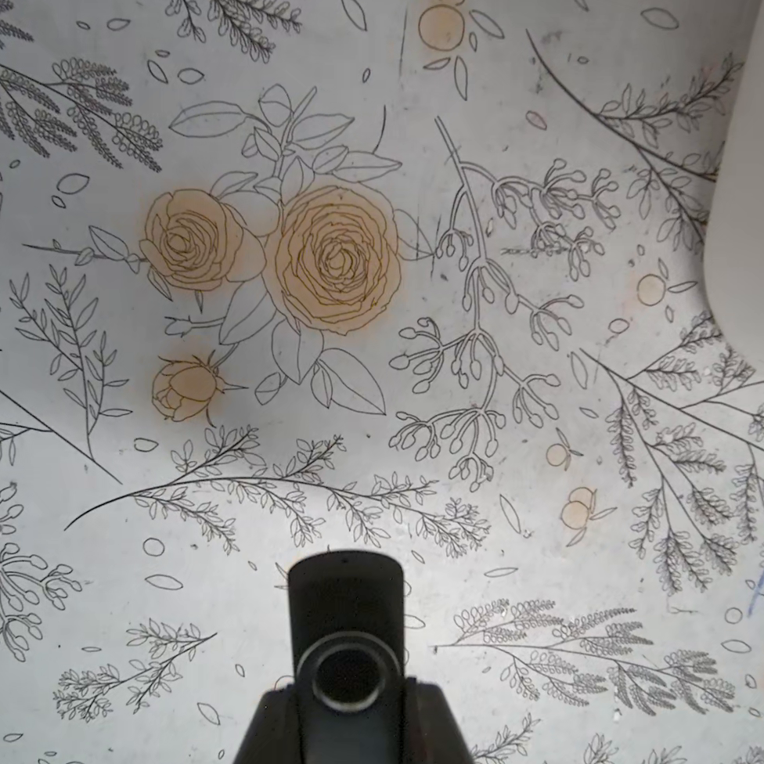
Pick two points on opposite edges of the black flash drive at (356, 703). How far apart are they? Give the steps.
Real span ≈ 1.7 cm
Edge pixels: (297, 704), (402, 703)
Span in pixels = √((402 - 297)² + (704 - 703)²) = 105 px
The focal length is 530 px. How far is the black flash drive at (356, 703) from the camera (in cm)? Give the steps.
Depth = focal length × real span / span in pixels = 530 × 1.7 / 105 = 8.6 cm
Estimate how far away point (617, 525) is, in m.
0.173
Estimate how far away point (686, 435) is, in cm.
16.9
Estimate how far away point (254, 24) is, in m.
0.140
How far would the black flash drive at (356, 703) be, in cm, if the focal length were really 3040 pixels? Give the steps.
Depth = focal length × real span / span in pixels = 3040 × 1.7 / 105 = 49.2 cm
